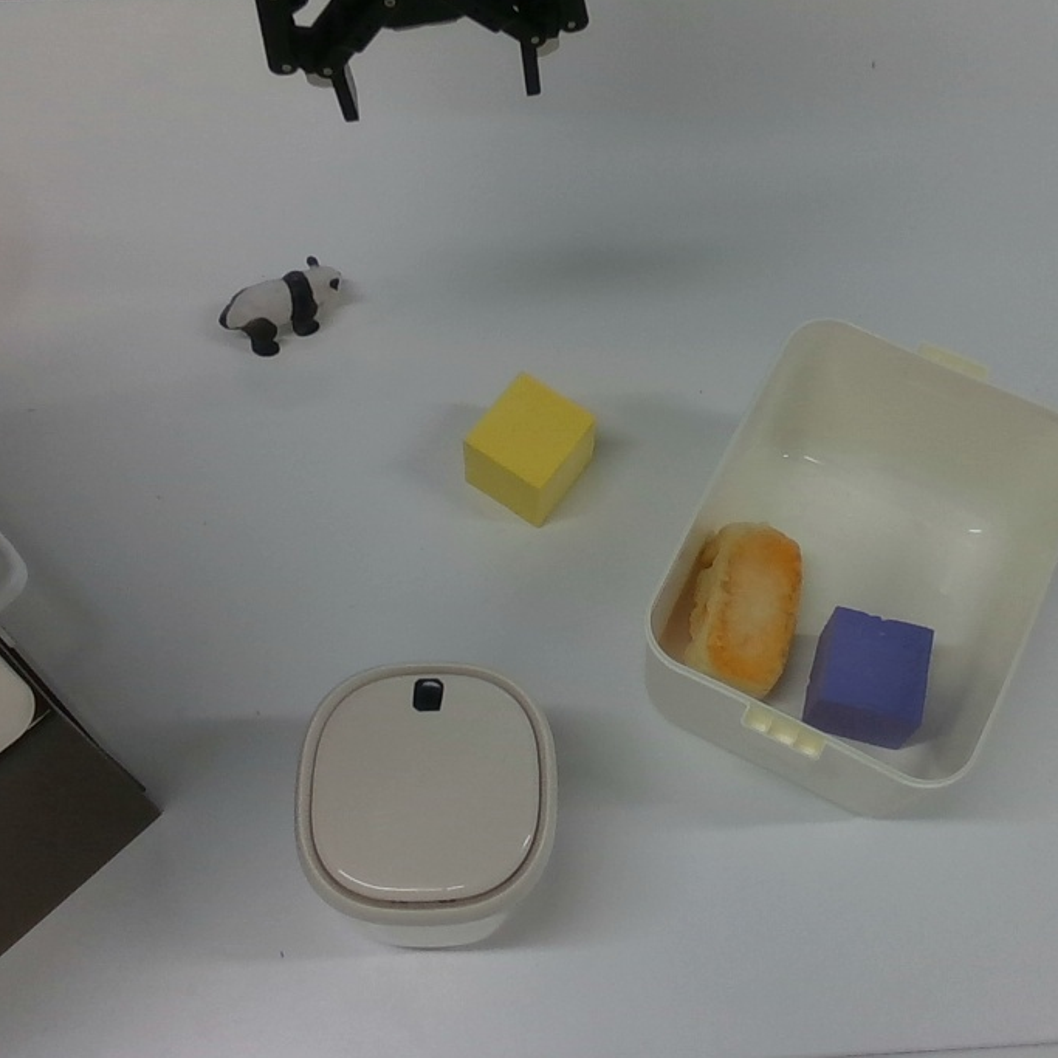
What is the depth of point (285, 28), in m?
0.631
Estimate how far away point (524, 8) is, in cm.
66.1
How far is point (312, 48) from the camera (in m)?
0.656
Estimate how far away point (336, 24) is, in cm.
64.4
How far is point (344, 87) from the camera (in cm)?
67.7
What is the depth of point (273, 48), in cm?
64.2
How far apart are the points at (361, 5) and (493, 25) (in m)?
0.061
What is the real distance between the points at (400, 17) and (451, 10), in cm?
2.7
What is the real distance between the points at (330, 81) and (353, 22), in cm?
5.3
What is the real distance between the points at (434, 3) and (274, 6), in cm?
7.1
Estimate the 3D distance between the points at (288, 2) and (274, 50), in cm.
2.9
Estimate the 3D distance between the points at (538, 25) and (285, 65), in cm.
12.1
